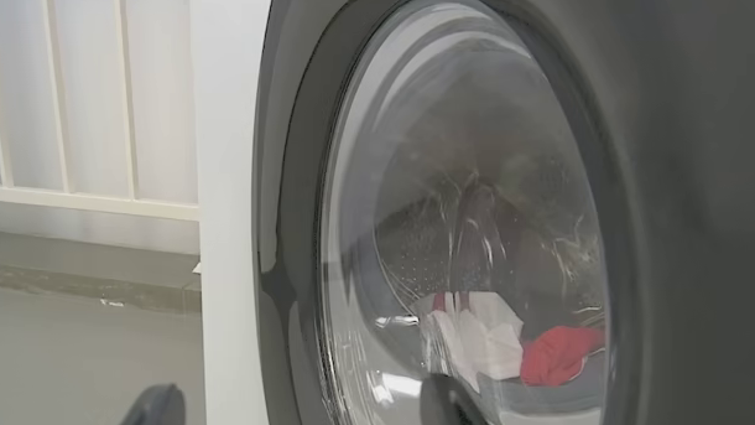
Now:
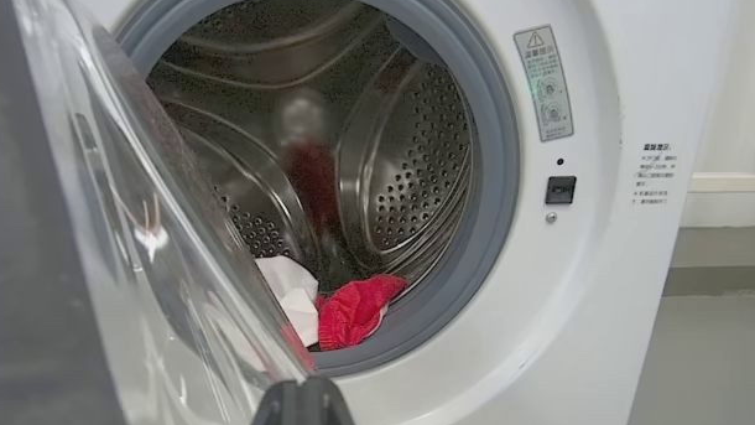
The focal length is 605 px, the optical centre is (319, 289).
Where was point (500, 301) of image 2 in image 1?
hidden
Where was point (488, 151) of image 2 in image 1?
hidden
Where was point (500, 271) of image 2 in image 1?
hidden
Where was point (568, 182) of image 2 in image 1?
out of view
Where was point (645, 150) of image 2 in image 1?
out of view
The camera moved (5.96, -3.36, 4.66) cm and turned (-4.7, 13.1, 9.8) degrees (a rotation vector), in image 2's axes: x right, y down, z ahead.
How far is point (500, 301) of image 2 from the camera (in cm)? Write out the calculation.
Match in image 1: hidden, so can't triangulate
Depth: about 48.9 cm
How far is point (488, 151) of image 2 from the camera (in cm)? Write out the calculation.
Match in image 1: hidden, so can't triangulate
Depth: about 43.3 cm
